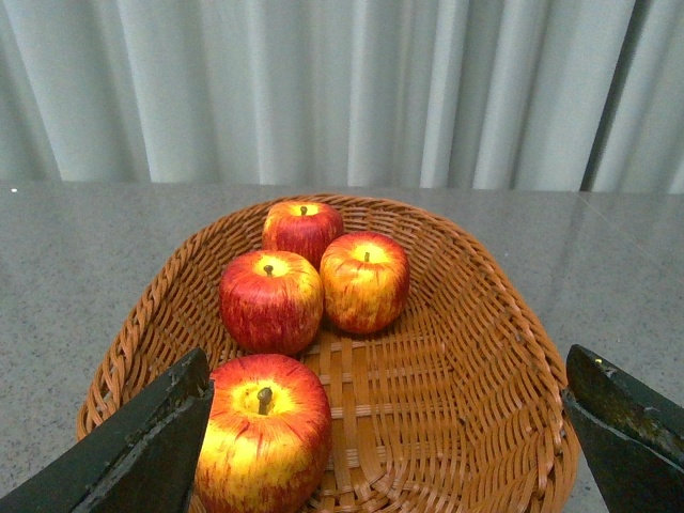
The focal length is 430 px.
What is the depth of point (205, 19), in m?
0.565
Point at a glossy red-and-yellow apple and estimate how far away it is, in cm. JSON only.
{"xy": [364, 266], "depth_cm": 29.2}
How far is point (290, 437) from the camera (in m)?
0.172
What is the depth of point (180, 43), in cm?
56.2
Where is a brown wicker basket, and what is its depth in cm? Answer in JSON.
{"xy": [450, 421], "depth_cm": 25.2}
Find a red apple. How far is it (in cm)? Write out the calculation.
Position in the image: (269, 289)
Edges: (219, 299), (322, 305)
Size in pixels = sqrt((322 - 219)^2 + (305 - 299)^2) = 103 px
Real size ≈ 6.6 cm
Depth = focal length * real size / size in pixels = 430 * 6.6 / 103 = 27.6 cm
